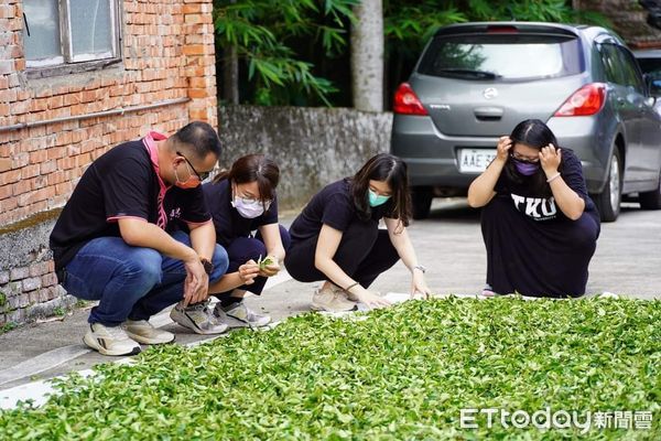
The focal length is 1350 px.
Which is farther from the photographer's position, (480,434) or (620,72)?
(620,72)

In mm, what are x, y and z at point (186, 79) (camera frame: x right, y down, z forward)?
(-1154, -1128, 10805)

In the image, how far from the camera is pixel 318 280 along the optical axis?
28.8ft

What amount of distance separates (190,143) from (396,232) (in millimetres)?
1925

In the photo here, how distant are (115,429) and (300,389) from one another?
0.96m

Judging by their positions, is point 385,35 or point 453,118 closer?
point 453,118

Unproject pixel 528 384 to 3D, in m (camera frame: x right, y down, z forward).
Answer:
(0.90, 0.74, 6.10)

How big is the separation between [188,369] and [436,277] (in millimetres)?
3795

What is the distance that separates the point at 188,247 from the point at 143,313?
55 centimetres

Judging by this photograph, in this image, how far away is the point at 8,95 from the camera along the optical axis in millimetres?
8305

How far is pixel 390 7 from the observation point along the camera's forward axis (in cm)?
1670

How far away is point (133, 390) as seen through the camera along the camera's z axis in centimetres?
607

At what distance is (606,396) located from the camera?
5.80m

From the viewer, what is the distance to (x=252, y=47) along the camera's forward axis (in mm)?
14172

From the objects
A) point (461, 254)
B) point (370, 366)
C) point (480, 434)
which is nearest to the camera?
point (480, 434)

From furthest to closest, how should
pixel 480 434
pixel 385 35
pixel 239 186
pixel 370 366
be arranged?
pixel 385 35 > pixel 239 186 > pixel 370 366 > pixel 480 434

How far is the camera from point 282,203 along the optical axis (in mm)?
14273

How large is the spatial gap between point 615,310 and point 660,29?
46.4 feet

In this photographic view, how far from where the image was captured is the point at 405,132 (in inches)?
499

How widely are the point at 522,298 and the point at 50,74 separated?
11.1ft

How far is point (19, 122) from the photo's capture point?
8.43 metres

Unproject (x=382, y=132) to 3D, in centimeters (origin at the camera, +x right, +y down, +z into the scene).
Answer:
(62, -104, 1603)

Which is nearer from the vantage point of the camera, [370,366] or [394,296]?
[370,366]
